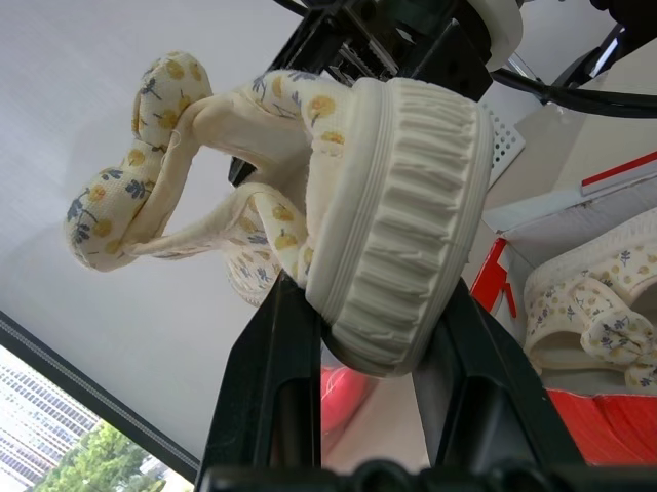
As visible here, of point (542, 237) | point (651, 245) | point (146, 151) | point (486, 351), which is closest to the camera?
point (486, 351)

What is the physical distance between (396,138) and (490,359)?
37 millimetres

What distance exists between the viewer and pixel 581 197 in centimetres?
27.8

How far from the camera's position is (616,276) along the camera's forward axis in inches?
9.24

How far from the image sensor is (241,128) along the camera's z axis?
0.102 metres

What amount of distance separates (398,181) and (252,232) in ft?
0.149

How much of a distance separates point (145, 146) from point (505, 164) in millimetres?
526

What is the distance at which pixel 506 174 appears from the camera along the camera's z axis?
562 millimetres

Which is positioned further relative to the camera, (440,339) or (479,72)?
(479,72)

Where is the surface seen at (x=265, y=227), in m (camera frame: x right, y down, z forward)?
(-0.013, -0.004, 0.086)

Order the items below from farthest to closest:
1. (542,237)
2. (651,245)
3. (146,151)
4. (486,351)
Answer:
(542,237)
(651,245)
(146,151)
(486,351)

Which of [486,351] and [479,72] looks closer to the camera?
[486,351]

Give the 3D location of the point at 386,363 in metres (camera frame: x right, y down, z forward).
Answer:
(0.010, 0.020, 0.069)

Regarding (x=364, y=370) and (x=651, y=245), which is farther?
(x=651, y=245)

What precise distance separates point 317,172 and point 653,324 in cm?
25.3

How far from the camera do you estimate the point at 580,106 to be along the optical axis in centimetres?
17.7

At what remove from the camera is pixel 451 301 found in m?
0.071

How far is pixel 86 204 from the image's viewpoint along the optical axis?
111 millimetres

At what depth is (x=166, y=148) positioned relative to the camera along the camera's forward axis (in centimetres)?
11.7

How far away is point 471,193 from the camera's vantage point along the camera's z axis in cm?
6.6

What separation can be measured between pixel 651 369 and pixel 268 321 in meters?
0.245

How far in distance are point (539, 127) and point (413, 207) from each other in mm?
581

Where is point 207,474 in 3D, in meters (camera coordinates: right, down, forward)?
(-0.015, 0.028, 0.050)
